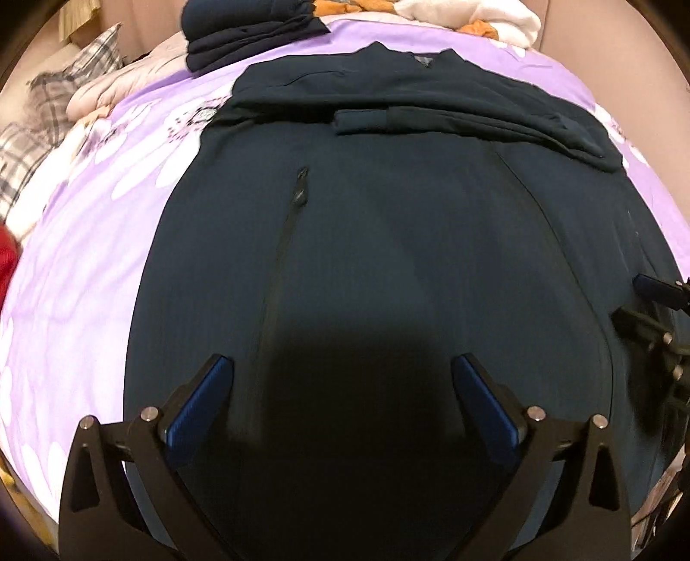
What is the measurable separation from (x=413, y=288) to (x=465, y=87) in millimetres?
235

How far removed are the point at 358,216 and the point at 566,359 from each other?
133 millimetres

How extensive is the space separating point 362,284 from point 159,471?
104 millimetres

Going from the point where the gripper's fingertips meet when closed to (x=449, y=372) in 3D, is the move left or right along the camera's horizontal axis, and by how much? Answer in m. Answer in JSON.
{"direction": "right", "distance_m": 0.042}

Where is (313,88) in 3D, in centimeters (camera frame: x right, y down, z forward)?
(-3.0, -17.9, 19.6)

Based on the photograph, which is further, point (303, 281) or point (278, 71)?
point (278, 71)

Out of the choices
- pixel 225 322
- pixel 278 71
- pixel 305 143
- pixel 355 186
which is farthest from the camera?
pixel 278 71

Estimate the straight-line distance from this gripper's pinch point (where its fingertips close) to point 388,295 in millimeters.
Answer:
38

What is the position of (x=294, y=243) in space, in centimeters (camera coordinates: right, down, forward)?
(-2.6, -2.0, 13.0)

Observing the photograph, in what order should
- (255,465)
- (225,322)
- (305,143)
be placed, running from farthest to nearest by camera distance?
(305,143) → (225,322) → (255,465)

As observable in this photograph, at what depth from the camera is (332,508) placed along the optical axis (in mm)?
73

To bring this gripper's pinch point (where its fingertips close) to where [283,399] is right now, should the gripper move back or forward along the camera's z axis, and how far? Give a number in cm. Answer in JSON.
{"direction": "back", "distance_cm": 3.6}

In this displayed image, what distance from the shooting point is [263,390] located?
3.78 inches

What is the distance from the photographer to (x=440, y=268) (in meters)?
0.12

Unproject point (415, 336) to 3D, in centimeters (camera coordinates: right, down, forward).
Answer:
(2.8, 2.2, 10.5)

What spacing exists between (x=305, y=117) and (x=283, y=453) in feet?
0.77

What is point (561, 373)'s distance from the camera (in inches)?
3.54

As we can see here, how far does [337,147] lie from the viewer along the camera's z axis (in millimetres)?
171

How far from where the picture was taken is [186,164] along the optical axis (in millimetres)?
195

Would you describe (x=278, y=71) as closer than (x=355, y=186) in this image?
No

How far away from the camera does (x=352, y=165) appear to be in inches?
6.31

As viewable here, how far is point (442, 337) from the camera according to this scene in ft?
0.34

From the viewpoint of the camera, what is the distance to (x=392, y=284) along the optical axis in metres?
0.12

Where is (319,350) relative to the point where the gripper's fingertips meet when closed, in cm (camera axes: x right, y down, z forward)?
(-1.0, -0.8, -2.7)

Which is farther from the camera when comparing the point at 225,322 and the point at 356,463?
the point at 225,322

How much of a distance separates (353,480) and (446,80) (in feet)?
1.06

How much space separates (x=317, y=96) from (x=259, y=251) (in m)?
0.15
